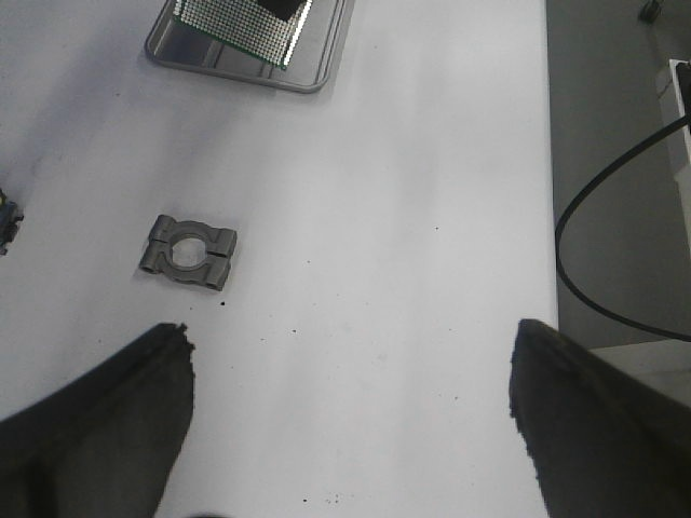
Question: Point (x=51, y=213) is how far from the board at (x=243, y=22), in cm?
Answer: 18.1 centimeters.

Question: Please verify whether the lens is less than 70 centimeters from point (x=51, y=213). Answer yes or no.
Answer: Yes.

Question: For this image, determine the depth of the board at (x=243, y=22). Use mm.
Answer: 363 millimeters.

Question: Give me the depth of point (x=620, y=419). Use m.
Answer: 0.073 meters.

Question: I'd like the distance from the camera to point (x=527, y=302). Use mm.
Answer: 349 millimeters.

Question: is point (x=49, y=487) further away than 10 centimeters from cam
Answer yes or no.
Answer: No.

